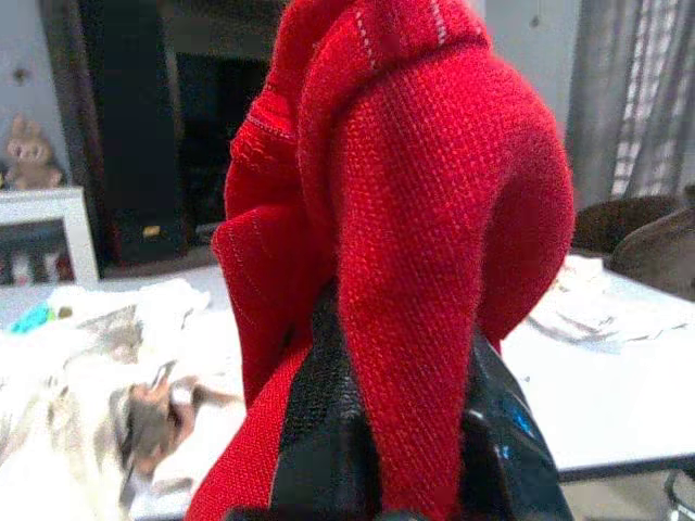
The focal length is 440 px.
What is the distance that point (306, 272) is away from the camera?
0.325ft

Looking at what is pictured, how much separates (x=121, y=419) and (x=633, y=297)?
2.657 feet

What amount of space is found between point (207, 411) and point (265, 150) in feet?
1.35

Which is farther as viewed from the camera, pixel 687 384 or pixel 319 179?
pixel 687 384

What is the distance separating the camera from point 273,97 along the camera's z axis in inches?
3.29

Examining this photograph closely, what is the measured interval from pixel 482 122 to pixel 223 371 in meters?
0.43

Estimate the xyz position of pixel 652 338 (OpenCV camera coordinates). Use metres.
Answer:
(0.438, 0.103, 0.625)

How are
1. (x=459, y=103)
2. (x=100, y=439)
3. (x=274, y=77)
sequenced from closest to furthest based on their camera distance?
(x=459, y=103) < (x=274, y=77) < (x=100, y=439)

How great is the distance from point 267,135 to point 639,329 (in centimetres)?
71.8

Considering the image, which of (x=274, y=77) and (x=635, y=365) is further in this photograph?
(x=635, y=365)

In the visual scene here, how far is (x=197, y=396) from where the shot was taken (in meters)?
0.45

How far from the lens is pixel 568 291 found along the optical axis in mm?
668

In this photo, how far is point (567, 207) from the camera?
0.247ft

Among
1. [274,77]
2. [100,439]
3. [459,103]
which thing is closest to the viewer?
[459,103]

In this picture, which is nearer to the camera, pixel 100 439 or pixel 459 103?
pixel 459 103

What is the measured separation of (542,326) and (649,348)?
0.453 feet

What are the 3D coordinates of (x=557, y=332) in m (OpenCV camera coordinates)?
(0.299, 0.095, 0.623)

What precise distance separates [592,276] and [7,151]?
63.53 inches

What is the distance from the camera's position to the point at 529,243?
0.258 ft

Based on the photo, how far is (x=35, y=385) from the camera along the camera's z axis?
0.43 m

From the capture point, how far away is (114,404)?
0.38 meters

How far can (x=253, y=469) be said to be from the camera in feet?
0.27

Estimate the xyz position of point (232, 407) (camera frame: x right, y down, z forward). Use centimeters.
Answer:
(-11.8, 14.2, 43.9)
